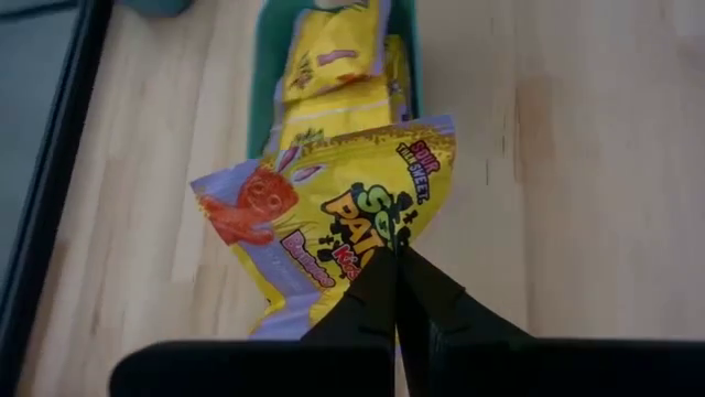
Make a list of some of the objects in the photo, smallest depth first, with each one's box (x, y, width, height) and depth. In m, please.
1. green plastic bin: [247, 0, 176, 158]; 0.239 m
2. black tray: [0, 0, 112, 396]; 0.325 m

